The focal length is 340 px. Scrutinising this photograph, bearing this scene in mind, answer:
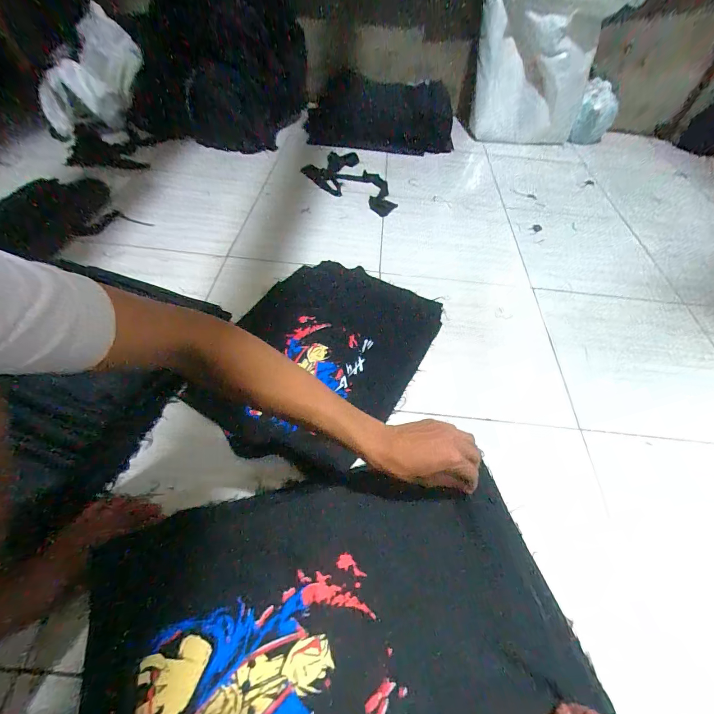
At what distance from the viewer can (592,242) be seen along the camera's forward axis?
1.073 meters

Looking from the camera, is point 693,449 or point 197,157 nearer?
point 693,449

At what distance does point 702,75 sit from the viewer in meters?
1.451

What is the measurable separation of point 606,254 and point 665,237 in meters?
0.317

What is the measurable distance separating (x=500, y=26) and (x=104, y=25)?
138.0 centimetres

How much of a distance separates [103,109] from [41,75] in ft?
0.707

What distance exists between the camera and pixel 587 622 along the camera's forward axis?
48.2 centimetres

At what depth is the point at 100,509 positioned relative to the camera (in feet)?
1.676

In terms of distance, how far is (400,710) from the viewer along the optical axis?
1.124 ft

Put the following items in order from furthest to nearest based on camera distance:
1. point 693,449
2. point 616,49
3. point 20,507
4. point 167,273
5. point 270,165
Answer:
point 616,49 > point 270,165 > point 167,273 > point 693,449 > point 20,507

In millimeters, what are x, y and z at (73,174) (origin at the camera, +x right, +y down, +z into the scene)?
(-895, -576, 1073)

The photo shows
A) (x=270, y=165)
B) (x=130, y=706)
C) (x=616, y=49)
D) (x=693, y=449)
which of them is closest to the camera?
(x=130, y=706)

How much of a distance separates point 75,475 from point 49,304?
0.433 m

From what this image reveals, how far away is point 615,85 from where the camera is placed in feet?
4.718

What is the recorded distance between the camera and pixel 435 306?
83.9 cm

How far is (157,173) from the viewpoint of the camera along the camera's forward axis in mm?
1162

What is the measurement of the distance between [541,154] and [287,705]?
197.4 centimetres

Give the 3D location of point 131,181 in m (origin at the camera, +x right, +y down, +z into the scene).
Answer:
(-0.764, -0.595, 1.154)

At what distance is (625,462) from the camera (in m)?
0.627

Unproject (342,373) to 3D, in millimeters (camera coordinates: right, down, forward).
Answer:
(-30, 32, 690)

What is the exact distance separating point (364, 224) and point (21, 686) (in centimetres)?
110.3

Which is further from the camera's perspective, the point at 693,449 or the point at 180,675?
the point at 693,449
